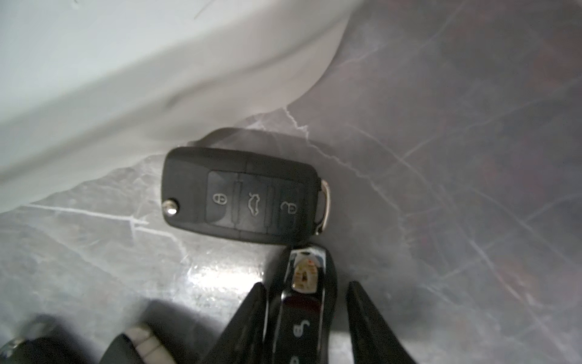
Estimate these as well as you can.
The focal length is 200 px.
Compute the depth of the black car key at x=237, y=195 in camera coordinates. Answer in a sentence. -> In this image, the depth of the black car key at x=237, y=195 is roughly 3.1 inches.
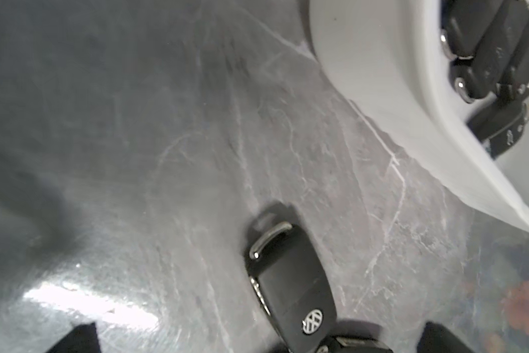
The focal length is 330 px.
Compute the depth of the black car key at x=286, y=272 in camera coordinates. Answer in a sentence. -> In this image, the depth of the black car key at x=286, y=272 is roughly 5.9 inches.
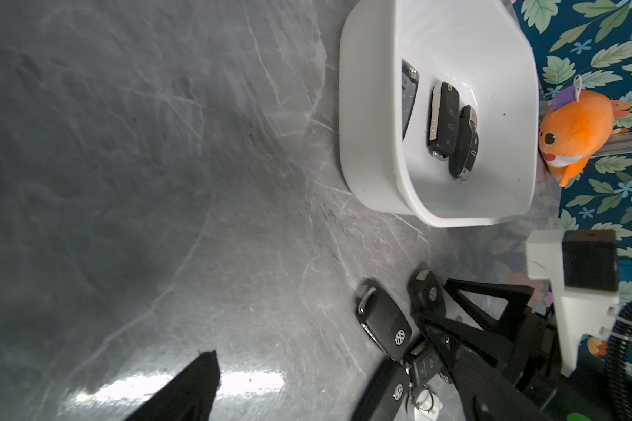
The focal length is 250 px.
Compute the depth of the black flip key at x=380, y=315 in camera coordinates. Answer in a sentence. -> In this image, the depth of the black flip key at x=380, y=315 is roughly 7.8 inches.
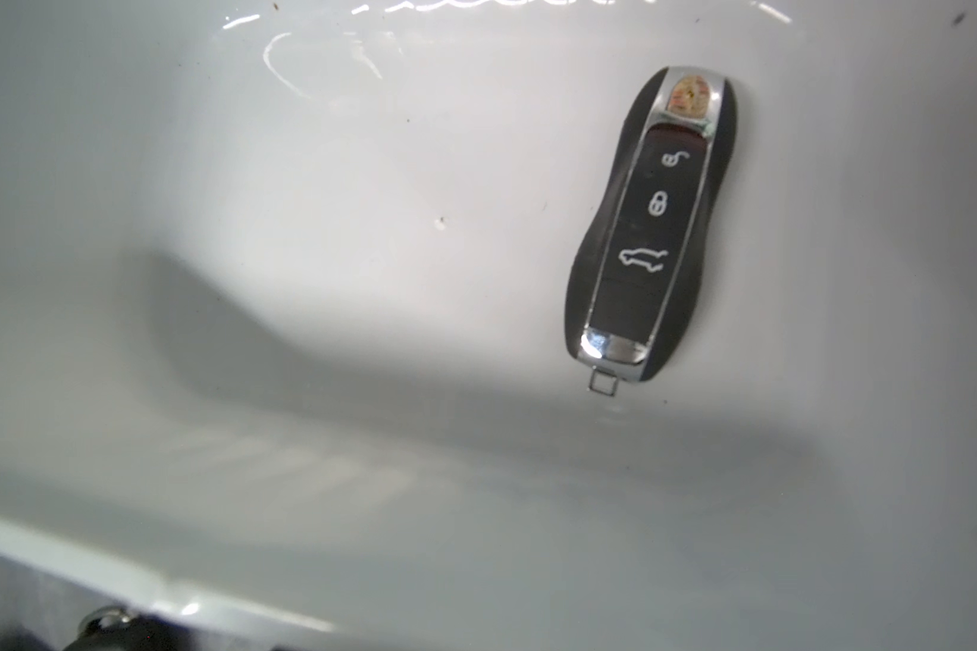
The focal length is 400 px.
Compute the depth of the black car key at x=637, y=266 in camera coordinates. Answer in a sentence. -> In this image, the depth of the black car key at x=637, y=266 is roughly 3.9 inches.
